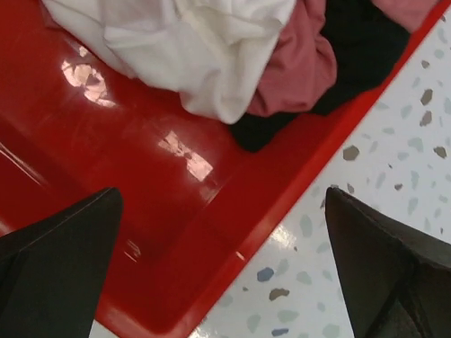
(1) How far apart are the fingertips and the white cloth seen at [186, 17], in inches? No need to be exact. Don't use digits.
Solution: Five inches.
